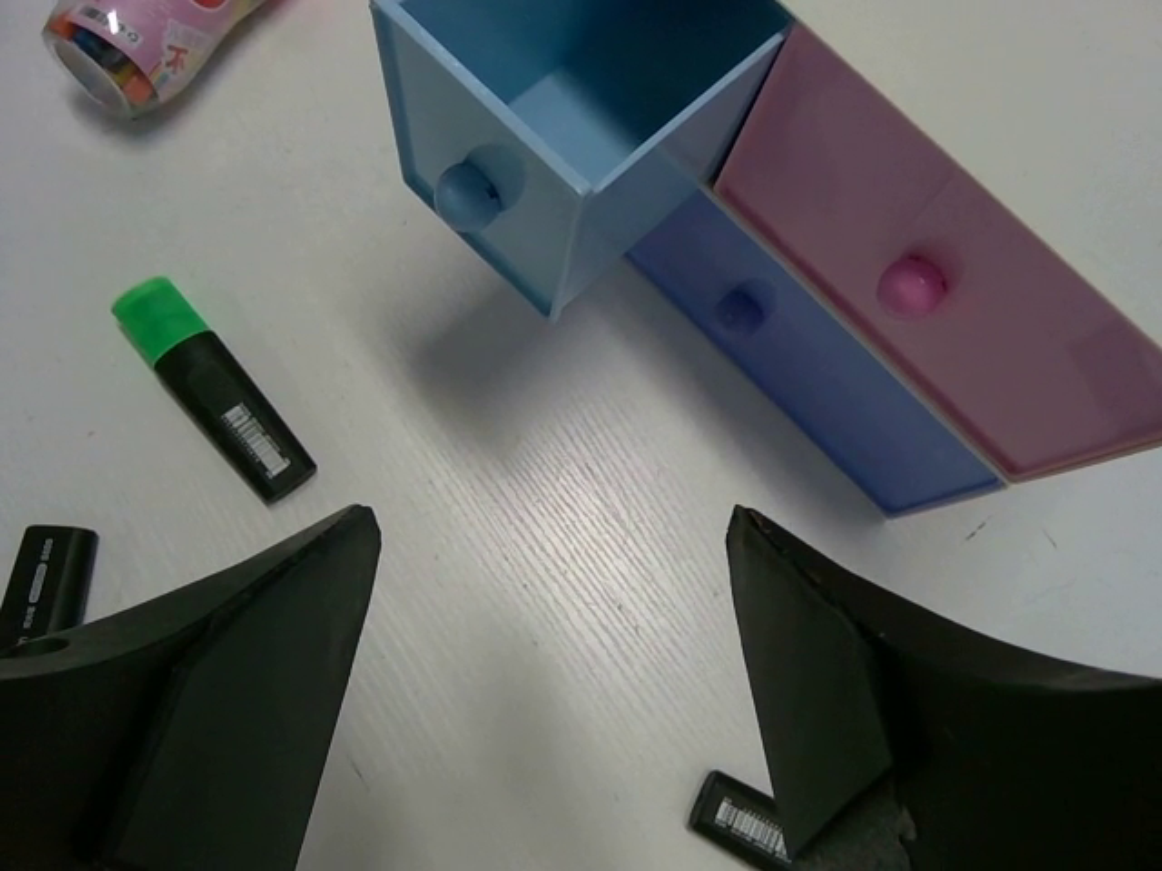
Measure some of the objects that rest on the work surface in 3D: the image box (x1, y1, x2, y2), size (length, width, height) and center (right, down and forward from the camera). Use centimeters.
- black marker: [113, 278, 316, 503], [10.5, 2.7, 1.6], [-14.9, -1.8, 29.0] cm

